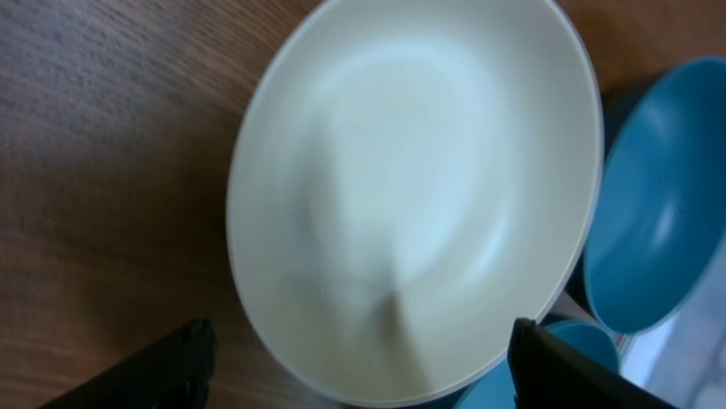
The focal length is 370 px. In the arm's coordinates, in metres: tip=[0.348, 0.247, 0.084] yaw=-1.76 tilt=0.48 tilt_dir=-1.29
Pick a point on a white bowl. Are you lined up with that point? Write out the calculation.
White bowl: at (414, 180)
Going straight down, the gripper lands at: (281, 231)
Offset right in the picture ~ 0.080 m
Offset up in the picture ~ 0.018 m
Picture right, in the arm's axes = (cos(yaw), sin(yaw)) = (cos(-1.76), sin(-1.76)) = (-0.188, -0.982)
Picture up, in the arm's axes = (-sin(yaw), cos(yaw)) = (0.982, -0.188)
Move = offset right * picture right + offset up * picture up = 0.080 * (-0.188, -0.982) + 0.018 * (0.982, -0.188) = (0.003, -0.082) m
Target = tip + move = (0.348, 0.247) + (0.003, -0.082) = (0.351, 0.165) m
Distance to move = sqrt(0.003**2 + (-0.082)**2) = 0.082 m
Lined up (within 0.02 m)? 0.082 >= 0.02, so no
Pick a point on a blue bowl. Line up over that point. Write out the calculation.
Blue bowl: at (659, 222)
Going straight down, the gripper lands at: (281, 231)
Offset right in the picture ~ 0.330 m
Offset up in the picture ~ -0.033 m, ignoring height (the point only appears above the landing spot because of the viewpoint)
Picture right, in the arm's axes = (cos(yaw), sin(yaw)) = (cos(-1.76), sin(-1.76)) = (-0.188, -0.982)
Picture up, in the arm's axes = (-sin(yaw), cos(yaw)) = (0.982, -0.188)
Move = offset right * picture right + offset up * picture up = 0.330 * (-0.188, -0.982) + (-0.033) * (0.982, -0.188) = (-0.094, -0.318) m
Target = tip + move = (0.348, 0.247) + (-0.094, -0.318) = (0.254, -0.071) m
Distance to move = sqrt((-0.094)**2 + (-0.318)**2) = 0.332 m
Already lined up (within 0.02 m)? 0.332 >= 0.02, so no
